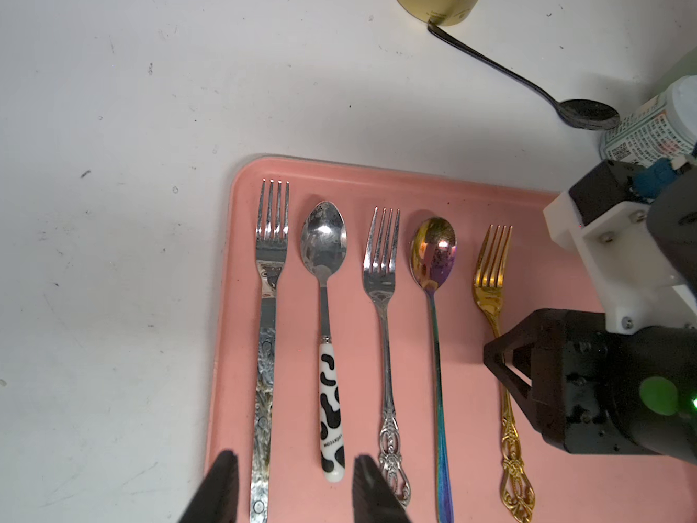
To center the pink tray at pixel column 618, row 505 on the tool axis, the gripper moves 24.1 centimeters right and 18.2 centimeters down.
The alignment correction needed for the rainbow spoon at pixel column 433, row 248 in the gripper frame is 10.5 centimeters right and 2.3 centimeters down.
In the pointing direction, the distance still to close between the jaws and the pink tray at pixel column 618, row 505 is 9.8 centimeters.
